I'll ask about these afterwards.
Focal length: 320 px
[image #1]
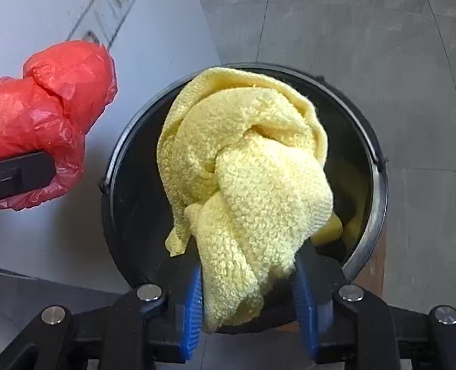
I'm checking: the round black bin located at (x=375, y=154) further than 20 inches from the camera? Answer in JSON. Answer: {"result": false}
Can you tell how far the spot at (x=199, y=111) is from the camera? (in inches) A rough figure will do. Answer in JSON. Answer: {"result_in": 4}
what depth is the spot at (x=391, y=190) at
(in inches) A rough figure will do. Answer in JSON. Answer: {"result_in": 34}
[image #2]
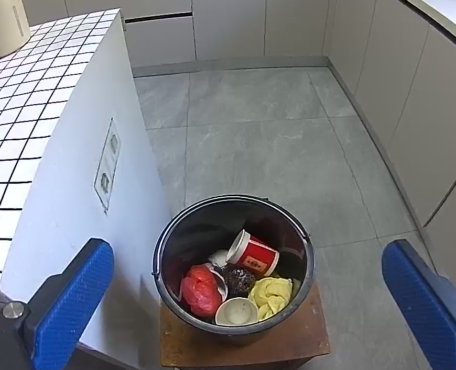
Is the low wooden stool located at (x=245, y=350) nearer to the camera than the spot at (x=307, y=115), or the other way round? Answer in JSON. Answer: {"result": "low wooden stool located at (x=245, y=350)"}
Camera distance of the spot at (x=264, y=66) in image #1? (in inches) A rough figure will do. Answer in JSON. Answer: {"result_in": 11}
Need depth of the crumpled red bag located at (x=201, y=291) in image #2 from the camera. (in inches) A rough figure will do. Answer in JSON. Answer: {"result_in": 21}
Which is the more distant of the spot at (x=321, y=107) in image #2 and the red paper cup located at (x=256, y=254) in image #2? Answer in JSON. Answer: {"result": "spot at (x=321, y=107) in image #2"}
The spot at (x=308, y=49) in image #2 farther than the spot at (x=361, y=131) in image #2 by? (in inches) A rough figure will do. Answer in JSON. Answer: {"result_in": 12}
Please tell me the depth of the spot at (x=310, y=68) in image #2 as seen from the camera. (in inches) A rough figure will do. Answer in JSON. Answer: {"result_in": 79}
